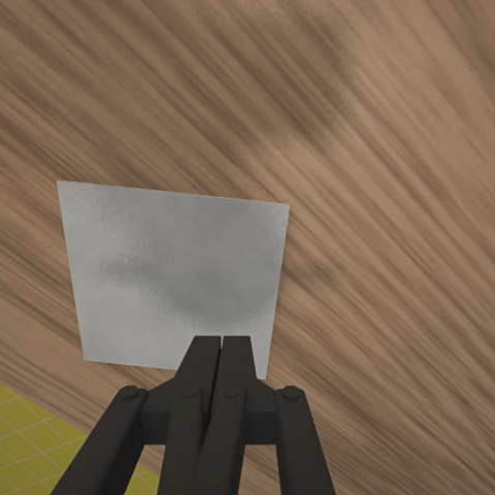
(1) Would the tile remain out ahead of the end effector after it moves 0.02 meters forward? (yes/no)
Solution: yes
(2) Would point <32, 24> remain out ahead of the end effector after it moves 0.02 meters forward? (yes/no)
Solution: yes
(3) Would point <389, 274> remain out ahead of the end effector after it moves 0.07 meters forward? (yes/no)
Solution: no
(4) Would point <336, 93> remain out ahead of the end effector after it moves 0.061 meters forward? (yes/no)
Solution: no
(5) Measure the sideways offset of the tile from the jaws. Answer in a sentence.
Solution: Laterally, the tile lies away from the gripper tips by 0.029 meters left.
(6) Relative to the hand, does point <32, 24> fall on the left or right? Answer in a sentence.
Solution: To grasp point <32, 24>, the jaws have to slide left.
